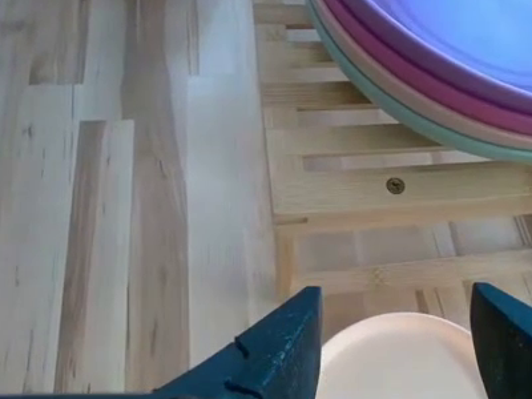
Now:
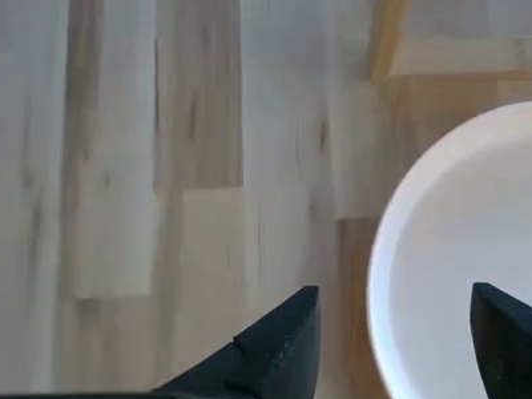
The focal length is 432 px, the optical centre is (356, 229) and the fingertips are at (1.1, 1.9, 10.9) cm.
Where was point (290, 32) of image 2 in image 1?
[222, 270]
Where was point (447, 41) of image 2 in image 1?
[327, 273]
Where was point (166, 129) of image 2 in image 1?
[135, 350]
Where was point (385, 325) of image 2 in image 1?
out of view
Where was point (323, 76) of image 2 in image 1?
[246, 299]
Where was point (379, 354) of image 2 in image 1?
out of view
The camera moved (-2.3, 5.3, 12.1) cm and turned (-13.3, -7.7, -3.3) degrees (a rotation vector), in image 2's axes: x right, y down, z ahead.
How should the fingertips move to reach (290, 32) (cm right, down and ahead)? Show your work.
Match in image 1: (222, 270)
Lens distortion: small
Corrected for the turn = (222, 270) rotated by (13.3, 7.7, 3.3) degrees = (284, 163)
Parallax in y = 163 - 32 = 131 px
Pixels from centre = 163 - 229 = -66 px
Depth = (focal length * move down - pixels from centre * move ahead) / parallax = (432 * 5.3 - (-66) * 12.1) / 131 = (2289.6 - (-798.6)) / 131 = 3088.2 / 131 = 23.6 cm
Right of the camera = (x - centre x) * depth / focal length = (290 - 356) * 23.6 / 432 = -3.6 cm
Down from the camera = (y - centre y) * depth / focal length = (32 - 229) * 23.6 / 432 = -10.8 cm
From the fingertips = (right, down, depth) - fingertips = (-3.6, -10.8, 23.6) - (1.1, 1.9, 10.9) = (-4.7, -12.7, 12.7) cm
Between the fingers? no
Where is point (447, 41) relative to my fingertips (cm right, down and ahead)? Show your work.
Match in image 1: (327, 273)
Lens distortion: small
Corrected for the turn = (327, 273) rotated by (13.3, 7.7, 3.3) degrees = (386, 172)
Parallax in y = 172 - 41 = 131 px
Pixels from centre = 172 - 229 = -57 px
Depth = (focal length * move down - pixels from centre * move ahead) / parallax = (432 * 5.3 - (-57) * 12.1) / 131 = (2289.6 - (-689.7)) / 131 = 2979.3 / 131 = 22.7 cm
Right of the camera = (x - centre x) * depth / focal length = (447 - 356) * 22.7 / 432 = 4.8 cm
Down from the camera = (y - centre y) * depth / focal length = (41 - 229) * 22.7 / 432 = -9.9 cm
From the fingertips = (right, down, depth) - fingertips = (4.8, -9.9, 22.7) - (1.1, 1.9, 10.9) = (3.7, -11.8, 11.8) cm
Between the fingers? no
